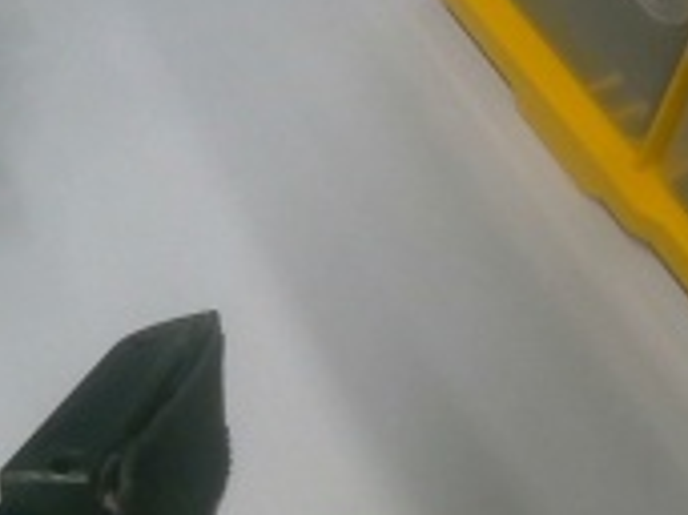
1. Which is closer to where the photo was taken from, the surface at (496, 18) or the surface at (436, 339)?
The surface at (436, 339).
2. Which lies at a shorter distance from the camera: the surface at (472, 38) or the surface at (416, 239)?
It's the surface at (416, 239).
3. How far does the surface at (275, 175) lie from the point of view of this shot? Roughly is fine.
Depth: 35 centimetres.
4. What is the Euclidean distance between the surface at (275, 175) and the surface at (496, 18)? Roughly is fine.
~11 centimetres
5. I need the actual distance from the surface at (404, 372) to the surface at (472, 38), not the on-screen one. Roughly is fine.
About 16 centimetres apart.
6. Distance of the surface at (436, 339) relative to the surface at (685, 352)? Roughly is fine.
About 9 centimetres apart.
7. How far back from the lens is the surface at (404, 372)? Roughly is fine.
About 30 centimetres from the camera.
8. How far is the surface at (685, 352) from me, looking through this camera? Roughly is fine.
It's about 30 centimetres away.
